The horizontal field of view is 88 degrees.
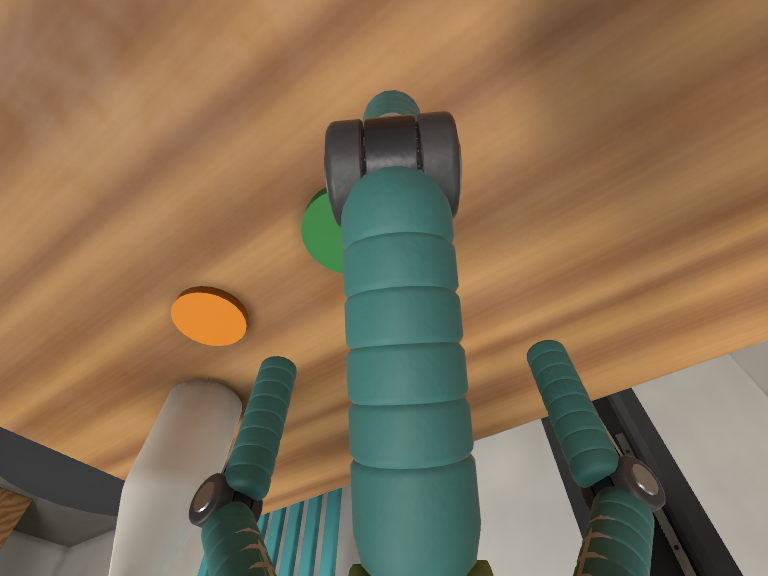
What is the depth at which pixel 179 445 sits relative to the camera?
242mm

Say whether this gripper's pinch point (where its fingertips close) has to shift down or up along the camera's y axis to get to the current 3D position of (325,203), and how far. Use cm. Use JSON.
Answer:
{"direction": "up", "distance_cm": 4.4}

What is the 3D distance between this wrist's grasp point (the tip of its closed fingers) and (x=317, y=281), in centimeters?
10.6

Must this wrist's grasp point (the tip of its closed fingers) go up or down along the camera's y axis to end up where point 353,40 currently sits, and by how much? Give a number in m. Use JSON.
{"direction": "up", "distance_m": 0.100}

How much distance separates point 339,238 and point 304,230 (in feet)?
0.058

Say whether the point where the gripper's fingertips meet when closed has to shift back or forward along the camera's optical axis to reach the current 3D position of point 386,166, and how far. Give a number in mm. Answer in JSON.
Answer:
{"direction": "back", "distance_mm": 87}

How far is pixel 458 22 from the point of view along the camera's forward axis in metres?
0.151

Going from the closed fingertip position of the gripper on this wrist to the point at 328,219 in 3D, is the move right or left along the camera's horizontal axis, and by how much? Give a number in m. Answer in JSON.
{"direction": "left", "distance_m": 0.034}

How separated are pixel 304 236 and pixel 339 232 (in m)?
0.018

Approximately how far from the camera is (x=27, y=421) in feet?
1.037

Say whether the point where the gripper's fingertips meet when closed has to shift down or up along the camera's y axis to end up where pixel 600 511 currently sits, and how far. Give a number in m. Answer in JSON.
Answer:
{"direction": "down", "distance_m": 0.052}

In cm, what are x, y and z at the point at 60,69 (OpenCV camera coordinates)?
(-13.1, -8.9, 16.1)

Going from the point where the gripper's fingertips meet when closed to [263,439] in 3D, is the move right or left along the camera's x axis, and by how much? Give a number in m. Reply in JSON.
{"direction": "left", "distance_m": 0.044}

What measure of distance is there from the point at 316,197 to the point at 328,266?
3.9 centimetres

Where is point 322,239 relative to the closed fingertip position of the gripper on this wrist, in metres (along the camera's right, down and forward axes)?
(-0.038, -0.028, 0.069)

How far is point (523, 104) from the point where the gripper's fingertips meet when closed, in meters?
0.104

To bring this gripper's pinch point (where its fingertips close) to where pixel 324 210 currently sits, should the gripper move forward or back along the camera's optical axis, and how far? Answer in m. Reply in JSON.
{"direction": "forward", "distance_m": 0.059}

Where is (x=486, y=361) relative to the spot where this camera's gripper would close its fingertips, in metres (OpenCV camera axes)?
(0.063, 0.046, 0.139)

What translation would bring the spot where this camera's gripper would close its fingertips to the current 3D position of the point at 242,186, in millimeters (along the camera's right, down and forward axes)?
(-76, -53, 60)

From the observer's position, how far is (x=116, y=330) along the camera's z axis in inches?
9.95
